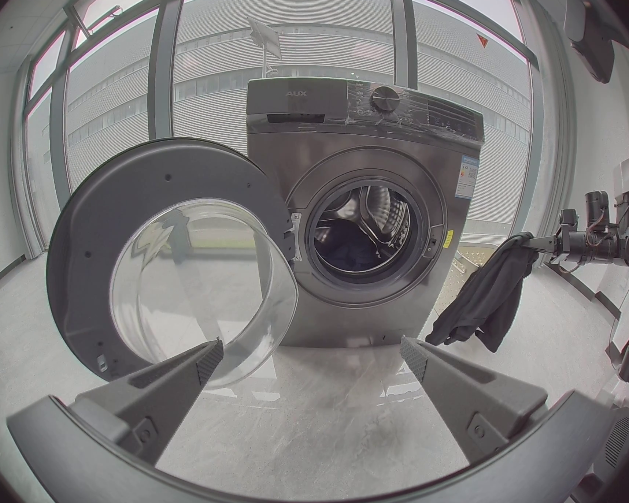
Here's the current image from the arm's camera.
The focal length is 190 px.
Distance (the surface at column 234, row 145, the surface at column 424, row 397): 151.8 centimeters.
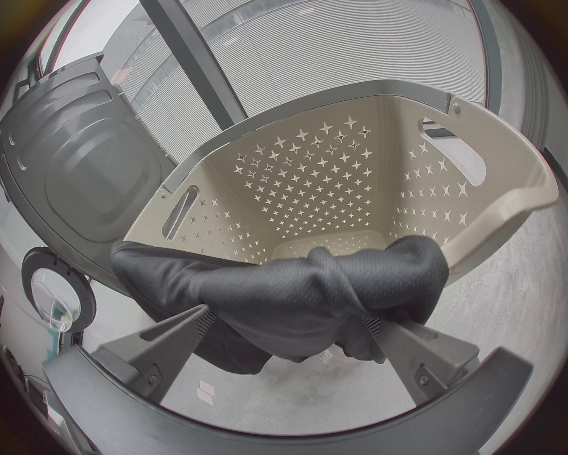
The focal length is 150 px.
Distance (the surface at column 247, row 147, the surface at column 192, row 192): 12.7 centimeters.
